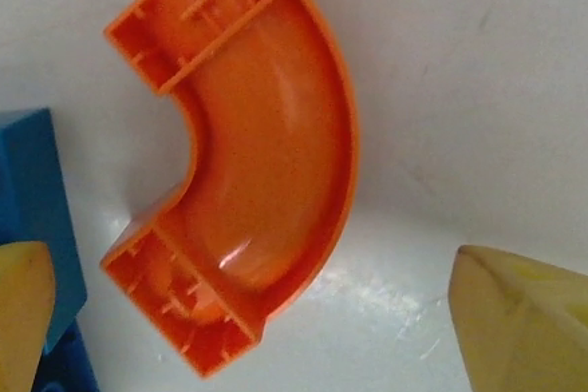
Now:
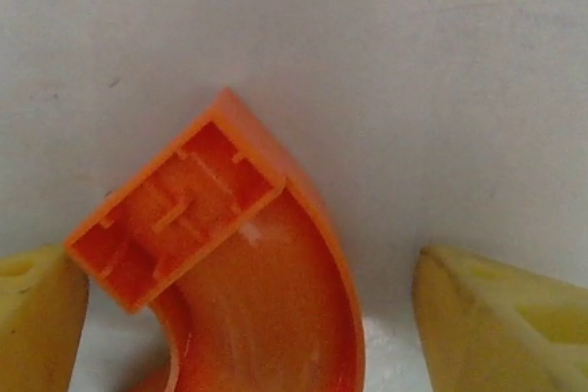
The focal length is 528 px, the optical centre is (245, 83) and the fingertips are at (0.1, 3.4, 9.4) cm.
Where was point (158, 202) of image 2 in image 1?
out of view
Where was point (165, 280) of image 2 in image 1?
[187, 66]
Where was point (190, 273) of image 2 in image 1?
[209, 66]
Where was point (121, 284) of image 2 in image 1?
[150, 69]
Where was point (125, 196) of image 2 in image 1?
out of view
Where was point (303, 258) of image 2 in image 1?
[308, 72]
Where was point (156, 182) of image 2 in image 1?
out of view
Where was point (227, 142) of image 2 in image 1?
out of view
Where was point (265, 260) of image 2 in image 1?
[275, 63]
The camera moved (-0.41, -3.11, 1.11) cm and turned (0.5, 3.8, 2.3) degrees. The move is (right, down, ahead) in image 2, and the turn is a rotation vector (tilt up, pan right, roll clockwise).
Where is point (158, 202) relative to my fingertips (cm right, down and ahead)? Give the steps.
Match in image 1: out of view, so can't triangulate
Estimated depth ≈ 8.0 cm
Right of the camera = (x - centre x) · depth / focal length = (158 - 245) · 8.0 / 528 = -1.3 cm
Down from the camera = (y - centre y) · depth / focal length = (202 - 83) · 8.0 / 528 = 1.8 cm
From the fingertips = (right, down, depth) - fingertips = (-1.3, 1.8, 8.0) - (0.1, 3.4, 9.4) = (-1.4, -1.6, -1.4) cm
Between the fingers? no
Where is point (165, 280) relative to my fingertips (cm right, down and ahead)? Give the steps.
Match in image 1: (187, 66)
Lens distortion: small
With the camera's turn undone = (187, 66) rotated by (-0.5, -3.8, -2.3) degrees = (151, 74)
Parallax in y = 74 - 280 = -206 px
Pixels from centre = 74 - 83 = -9 px
Depth = (focal length · move down - pixels from centre · move ahead) / parallax = (528 · (-3.11) - (-9) · 1.11) / (-206) = (-1642.08 - (-9.99)) / (-206) = -1632.09 / (-206) = 7.9 cm
Right of the camera = (x - centre x) · depth / focal length = (165 - 245) · 7.9 / 528 = -1.2 cm
Down from the camera = (y - centre y) · depth / focal length = (280 - 83) · 7.9 / 528 = 2.9 cm
From the fingertips = (right, down, depth) - fingertips = (-1.2, 2.9, 7.9) - (0.1, 3.4, 9.4) = (-1.3, -0.5, -1.5) cm
Between the fingers? maybe
